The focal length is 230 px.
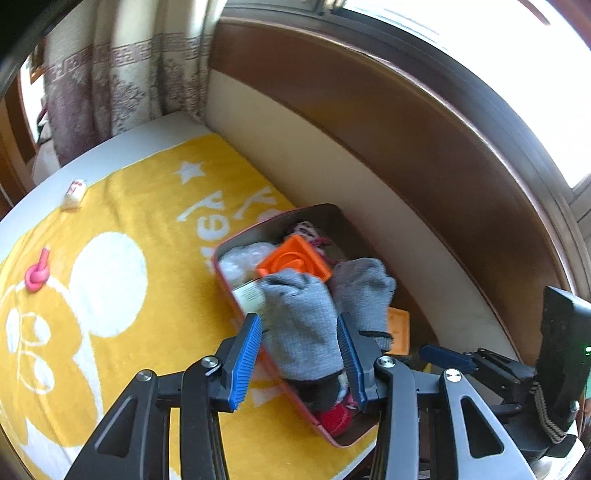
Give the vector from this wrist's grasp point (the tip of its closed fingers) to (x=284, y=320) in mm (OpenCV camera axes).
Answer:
(-10, 10, 30)

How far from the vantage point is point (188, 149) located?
1.192ft

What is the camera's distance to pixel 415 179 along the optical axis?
0.658 feet

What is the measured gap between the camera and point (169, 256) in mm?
259

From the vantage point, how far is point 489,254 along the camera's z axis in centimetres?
17.4

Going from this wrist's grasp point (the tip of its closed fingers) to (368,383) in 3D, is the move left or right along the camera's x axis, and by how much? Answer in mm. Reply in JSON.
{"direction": "right", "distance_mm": 24}

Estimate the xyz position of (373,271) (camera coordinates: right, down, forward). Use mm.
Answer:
(66, 11, 193)

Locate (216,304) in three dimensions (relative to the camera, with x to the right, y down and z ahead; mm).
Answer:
(-95, 53, 247)

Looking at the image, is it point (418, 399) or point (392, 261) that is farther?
point (392, 261)

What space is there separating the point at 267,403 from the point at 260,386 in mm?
21

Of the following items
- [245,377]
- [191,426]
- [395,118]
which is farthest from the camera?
[395,118]

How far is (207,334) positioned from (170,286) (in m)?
0.075

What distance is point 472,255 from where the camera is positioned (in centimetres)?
19.1

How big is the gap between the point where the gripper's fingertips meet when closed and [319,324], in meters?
0.033

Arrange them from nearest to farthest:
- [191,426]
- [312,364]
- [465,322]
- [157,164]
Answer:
[191,426]
[312,364]
[465,322]
[157,164]

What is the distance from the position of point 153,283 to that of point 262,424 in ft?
0.680

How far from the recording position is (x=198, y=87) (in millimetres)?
328

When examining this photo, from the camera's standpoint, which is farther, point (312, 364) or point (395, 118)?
point (395, 118)

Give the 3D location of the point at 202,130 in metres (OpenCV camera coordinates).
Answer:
(-0.211, -0.282, 0.408)

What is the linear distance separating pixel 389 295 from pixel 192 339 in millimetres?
209

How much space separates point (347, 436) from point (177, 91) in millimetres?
698

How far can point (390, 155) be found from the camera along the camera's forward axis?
0.676 feet

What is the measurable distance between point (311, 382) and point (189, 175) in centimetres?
35.2

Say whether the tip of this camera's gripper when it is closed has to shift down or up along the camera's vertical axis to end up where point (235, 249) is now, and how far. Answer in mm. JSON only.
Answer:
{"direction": "up", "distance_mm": 45}

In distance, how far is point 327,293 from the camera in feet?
0.552

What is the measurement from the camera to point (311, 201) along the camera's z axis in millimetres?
339
